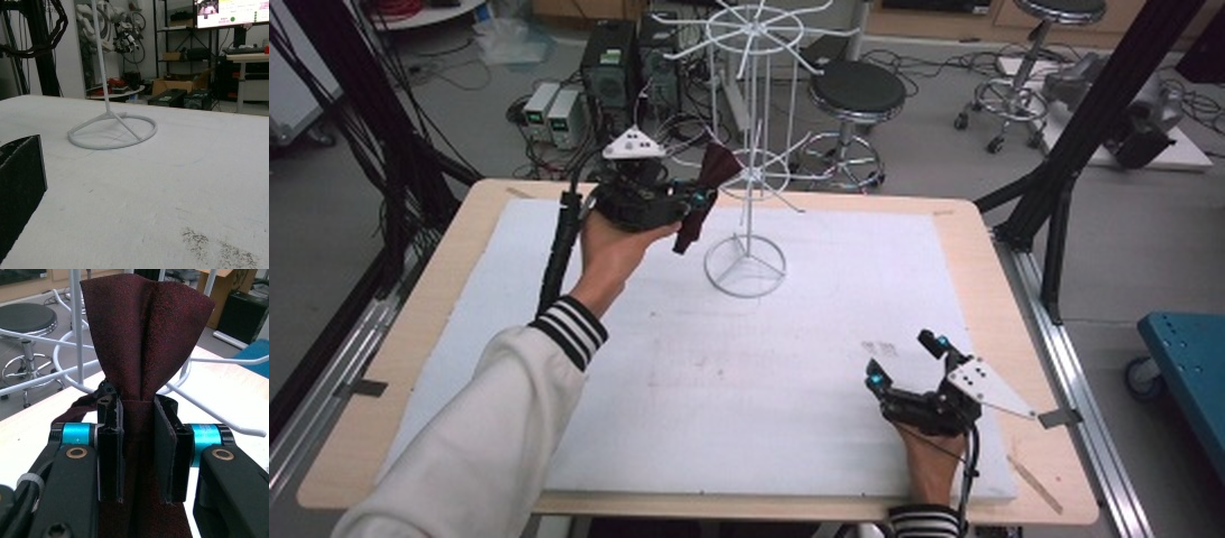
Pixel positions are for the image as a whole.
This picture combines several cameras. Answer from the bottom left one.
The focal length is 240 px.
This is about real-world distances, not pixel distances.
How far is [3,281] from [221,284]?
2082 mm

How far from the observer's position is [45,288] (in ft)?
8.853

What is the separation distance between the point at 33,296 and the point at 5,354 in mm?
1252

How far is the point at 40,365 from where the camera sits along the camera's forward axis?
147.3cm

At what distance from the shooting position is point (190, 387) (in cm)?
50.2

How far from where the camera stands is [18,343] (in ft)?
5.977

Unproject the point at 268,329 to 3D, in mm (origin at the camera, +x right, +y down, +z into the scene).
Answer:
(1003, -554, 1922)

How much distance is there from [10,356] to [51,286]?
1.485 m

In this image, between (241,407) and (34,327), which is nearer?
(241,407)

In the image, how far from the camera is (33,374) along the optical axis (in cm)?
134.9

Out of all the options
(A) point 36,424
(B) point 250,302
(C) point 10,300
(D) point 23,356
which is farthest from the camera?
(C) point 10,300

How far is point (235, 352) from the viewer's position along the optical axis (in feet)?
6.925

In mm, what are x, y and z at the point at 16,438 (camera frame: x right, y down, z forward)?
(-186, 56, 364)

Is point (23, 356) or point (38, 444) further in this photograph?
point (23, 356)

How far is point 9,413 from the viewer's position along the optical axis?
1.271 meters

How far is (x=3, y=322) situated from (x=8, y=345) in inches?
34.31

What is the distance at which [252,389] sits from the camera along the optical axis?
545mm
